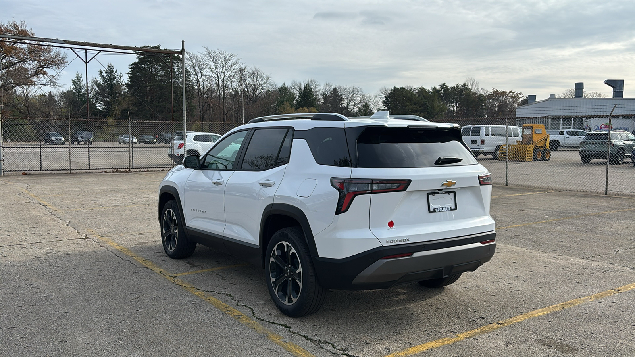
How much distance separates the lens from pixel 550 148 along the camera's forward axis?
30203mm

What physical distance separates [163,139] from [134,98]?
35.0 metres

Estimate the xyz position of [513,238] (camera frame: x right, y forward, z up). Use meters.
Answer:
(3.07, 7.74, -0.95)

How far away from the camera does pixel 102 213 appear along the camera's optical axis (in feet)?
33.1

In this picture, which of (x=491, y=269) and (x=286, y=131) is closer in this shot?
(x=286, y=131)

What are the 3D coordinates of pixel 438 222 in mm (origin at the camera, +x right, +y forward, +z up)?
(994, 4059, -359)

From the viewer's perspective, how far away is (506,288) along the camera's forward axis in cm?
520

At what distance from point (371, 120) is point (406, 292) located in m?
1.92

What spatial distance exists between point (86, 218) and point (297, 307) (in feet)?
22.2

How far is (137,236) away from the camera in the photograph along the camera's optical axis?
7840 millimetres

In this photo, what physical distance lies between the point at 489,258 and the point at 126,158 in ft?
93.5

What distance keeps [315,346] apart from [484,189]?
2045 mm

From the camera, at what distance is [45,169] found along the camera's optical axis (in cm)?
1992

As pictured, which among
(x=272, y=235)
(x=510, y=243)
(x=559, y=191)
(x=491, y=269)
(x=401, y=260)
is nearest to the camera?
(x=401, y=260)

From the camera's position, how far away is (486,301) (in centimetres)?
479

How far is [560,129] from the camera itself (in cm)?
4391

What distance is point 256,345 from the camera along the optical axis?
147 inches

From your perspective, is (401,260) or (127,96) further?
(127,96)

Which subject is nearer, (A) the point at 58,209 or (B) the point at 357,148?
(B) the point at 357,148

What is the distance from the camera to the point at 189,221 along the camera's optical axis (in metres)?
5.93

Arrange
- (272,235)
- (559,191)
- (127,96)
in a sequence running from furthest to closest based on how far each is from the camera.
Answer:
(127,96) > (559,191) > (272,235)

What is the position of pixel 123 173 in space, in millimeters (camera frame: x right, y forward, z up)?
(-8164, 20812, 225)

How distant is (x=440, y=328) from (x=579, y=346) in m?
1.02
